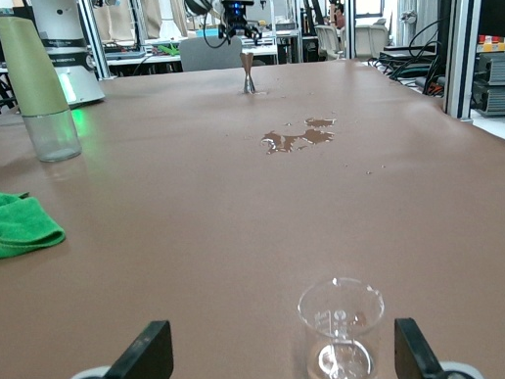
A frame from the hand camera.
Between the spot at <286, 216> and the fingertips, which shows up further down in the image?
the fingertips
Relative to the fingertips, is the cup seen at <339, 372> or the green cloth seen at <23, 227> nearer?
the cup
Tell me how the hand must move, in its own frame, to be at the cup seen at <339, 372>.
3.0 cm right, 6.5 cm down, 6.5 cm forward
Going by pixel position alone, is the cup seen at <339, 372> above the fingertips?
no
